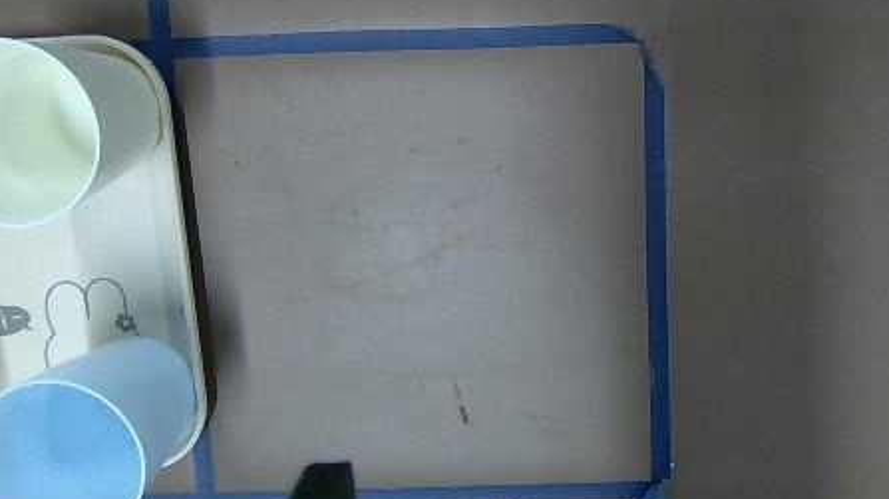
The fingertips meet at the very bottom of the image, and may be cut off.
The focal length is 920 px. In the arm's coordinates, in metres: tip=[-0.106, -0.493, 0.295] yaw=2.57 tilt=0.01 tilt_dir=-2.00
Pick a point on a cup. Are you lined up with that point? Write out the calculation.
Cup: pixel (66, 452)
Going straight down, the gripper lands at: (604, 200)
Gap right in the picture: about -0.263 m
Gap up in the picture: about -0.112 m
Picture right, in the arm's axes = (cos(yaw), sin(yaw)) = (cos(2.57), sin(2.57)) = (-0.841, 0.541)
Picture up, in the arm's axes = (-sin(yaw), cos(yaw)) = (-0.541, -0.841)
Move = gap right * picture right + gap up * picture up = -0.263 * (-0.841, 0.541) + (-0.112) * (-0.541, -0.841) = (0.282, -0.048) m
New position = tip + move = (-0.106, -0.493) + (0.282, -0.048) = (0.176, -0.541) m
Distance to move = sqrt(0.282^2 + (-0.048)^2) = 0.286 m
Lined up (within 0.02 m)? 0.286 >= 0.02, so no
